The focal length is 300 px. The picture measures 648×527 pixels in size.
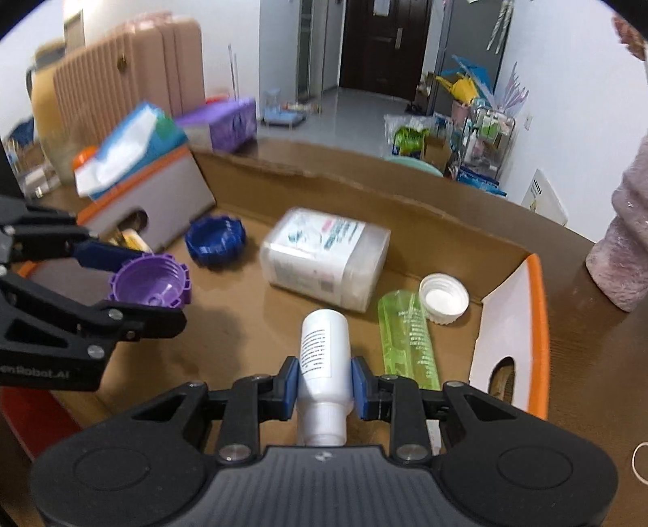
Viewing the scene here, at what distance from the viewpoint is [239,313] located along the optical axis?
0.217m

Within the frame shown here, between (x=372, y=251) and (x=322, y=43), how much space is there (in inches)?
159.81

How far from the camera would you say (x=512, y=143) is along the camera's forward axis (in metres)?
1.318

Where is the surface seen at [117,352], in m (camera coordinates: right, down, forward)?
(-0.157, 0.045, 0.185)

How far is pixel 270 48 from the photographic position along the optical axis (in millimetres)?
2027

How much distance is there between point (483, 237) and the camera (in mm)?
196

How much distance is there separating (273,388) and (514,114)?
200.0 centimetres

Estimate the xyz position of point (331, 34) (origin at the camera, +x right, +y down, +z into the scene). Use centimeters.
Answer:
(8.1, -344.7, 292.8)

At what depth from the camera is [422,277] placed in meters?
0.246

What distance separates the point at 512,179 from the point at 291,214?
1552mm

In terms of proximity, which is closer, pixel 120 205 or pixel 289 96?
pixel 120 205

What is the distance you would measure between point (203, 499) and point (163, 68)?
0.488 m

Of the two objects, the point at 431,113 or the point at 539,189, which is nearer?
the point at 539,189

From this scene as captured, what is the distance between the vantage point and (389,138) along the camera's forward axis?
2.201 meters

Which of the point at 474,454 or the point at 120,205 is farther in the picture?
the point at 120,205

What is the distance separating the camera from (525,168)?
112.7 centimetres

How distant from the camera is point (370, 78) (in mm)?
3565

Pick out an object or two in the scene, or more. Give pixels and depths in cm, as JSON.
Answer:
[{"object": "white bottle", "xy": [324, 357], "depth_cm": 13.3}, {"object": "white cap", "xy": [444, 298], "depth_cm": 22.1}, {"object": "green tube", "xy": [407, 337], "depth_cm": 17.9}, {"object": "pink suitcase", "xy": [130, 77], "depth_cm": 27.3}]
